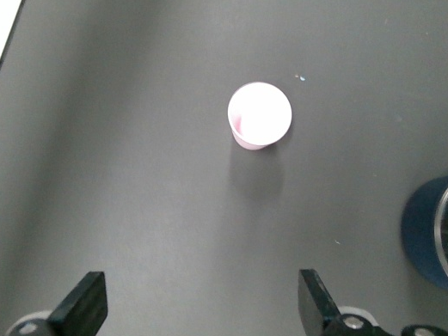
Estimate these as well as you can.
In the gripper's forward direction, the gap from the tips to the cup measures 27.8 cm.
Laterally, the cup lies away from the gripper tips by 5.6 cm right.
